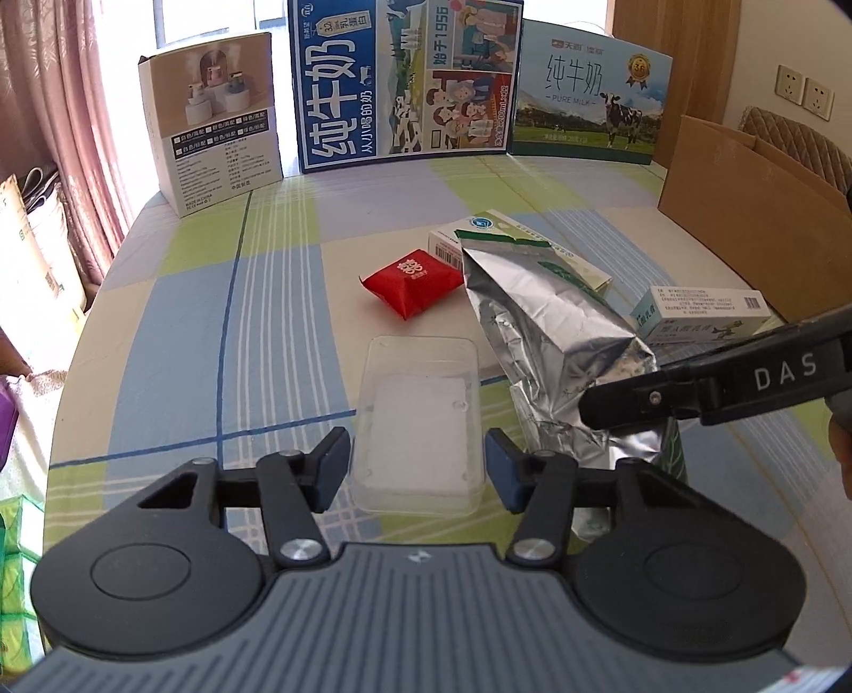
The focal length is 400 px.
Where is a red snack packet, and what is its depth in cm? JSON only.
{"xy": [418, 280], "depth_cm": 24.6}
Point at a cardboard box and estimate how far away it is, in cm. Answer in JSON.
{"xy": [208, 97], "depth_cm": 29.8}
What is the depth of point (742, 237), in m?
0.299
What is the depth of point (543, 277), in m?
0.177
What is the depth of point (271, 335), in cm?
23.9
